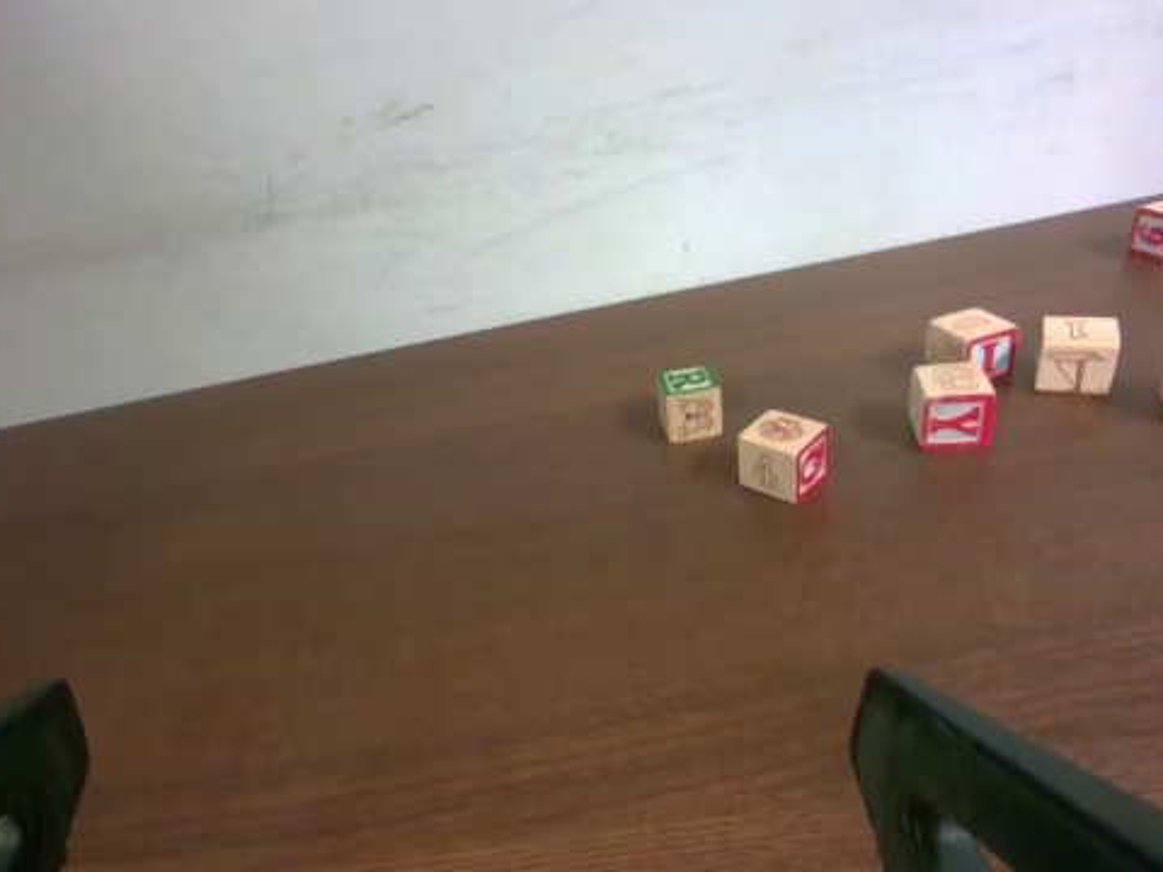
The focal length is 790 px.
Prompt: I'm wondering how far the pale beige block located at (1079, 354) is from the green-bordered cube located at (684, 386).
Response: Roughly 191 millimeters.

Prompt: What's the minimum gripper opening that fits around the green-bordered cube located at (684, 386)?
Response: Roughly 34 millimeters.

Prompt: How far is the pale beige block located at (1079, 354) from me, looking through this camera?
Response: Roughly 386 millimeters.

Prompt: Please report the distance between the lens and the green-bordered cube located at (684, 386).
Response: Roughly 426 millimeters.

